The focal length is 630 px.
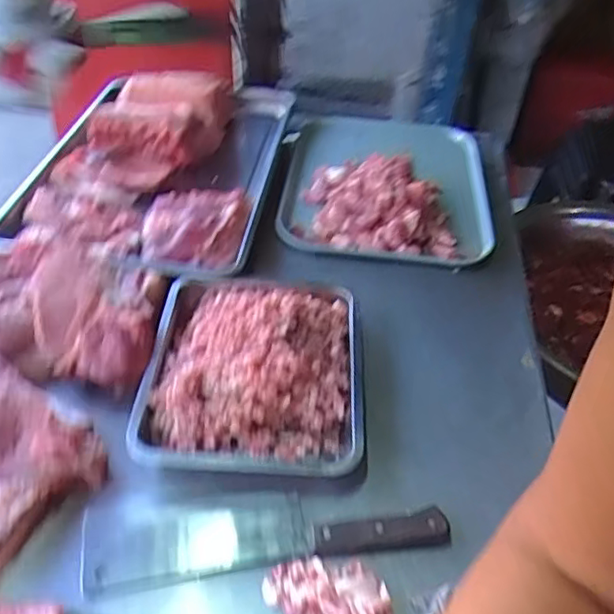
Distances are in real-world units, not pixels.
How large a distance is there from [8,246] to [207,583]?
557 millimetres

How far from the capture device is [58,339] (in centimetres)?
75.1

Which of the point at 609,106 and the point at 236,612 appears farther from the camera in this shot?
the point at 609,106

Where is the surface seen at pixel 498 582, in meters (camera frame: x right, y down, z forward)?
(0.102, 0.146, 0.336)

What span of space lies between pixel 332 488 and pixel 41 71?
493 millimetres

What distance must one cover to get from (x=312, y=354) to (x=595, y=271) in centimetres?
76.8

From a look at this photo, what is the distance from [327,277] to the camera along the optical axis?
92.7cm

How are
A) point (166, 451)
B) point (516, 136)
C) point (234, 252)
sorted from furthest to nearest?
point (516, 136)
point (234, 252)
point (166, 451)

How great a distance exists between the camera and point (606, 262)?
4.240 feet

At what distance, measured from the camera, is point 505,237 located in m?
1.028

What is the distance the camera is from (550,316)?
46.43 inches

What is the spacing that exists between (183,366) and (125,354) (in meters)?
0.070

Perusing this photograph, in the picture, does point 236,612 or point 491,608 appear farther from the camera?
point 236,612

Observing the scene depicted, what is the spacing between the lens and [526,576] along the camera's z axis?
0.330 m

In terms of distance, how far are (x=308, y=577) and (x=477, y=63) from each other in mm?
1883

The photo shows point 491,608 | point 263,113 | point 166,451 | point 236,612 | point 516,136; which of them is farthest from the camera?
point 516,136

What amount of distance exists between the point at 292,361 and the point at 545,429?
0.321 metres

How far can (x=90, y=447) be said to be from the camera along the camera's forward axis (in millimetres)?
674

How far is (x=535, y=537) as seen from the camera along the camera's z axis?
0.344 metres

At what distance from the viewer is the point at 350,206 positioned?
3.328 ft

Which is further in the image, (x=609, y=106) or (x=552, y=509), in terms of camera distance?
(x=609, y=106)

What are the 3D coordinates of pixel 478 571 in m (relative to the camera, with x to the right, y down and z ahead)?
(0.096, 0.148, 0.354)

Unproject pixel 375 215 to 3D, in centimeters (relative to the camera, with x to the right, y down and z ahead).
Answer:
(10.8, -14.6, 100.2)
